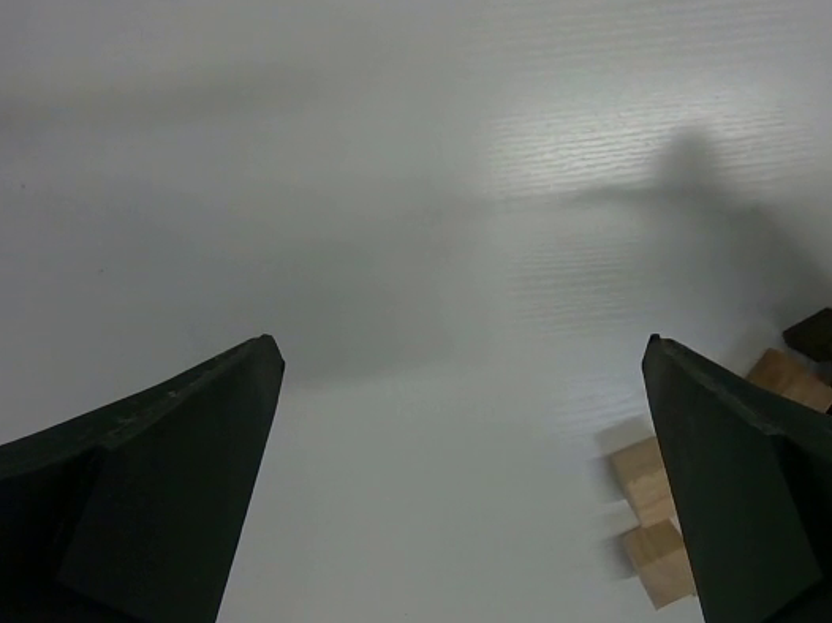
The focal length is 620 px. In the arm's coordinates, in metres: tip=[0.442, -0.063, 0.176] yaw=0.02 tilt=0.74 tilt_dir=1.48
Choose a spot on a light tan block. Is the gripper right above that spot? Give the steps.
Light tan block: at (641, 473)
Going straight down, the gripper lands at: (438, 266)
Offset right in the image ~ 0.102 m
Offset up in the image ~ -0.108 m
Image right, in the arm's axes = (cos(yaw), sin(yaw)) = (cos(0.02), sin(0.02)) = (1.000, 0.020)
Image up, in the arm's axes = (-sin(yaw), cos(yaw)) = (-0.020, 1.000)
Move = offset right * image right + offset up * image up = 0.102 * (1.000, 0.020) + (-0.108) * (-0.020, 1.000) = (0.104, -0.106) m
Goal = tip + move = (0.442, -0.063) + (0.104, -0.106) = (0.546, -0.169) m
Distance to move = sqrt(0.104**2 + (-0.106)**2) = 0.148 m
Lined up (within 0.02 m)? 0.148 >= 0.02, so no
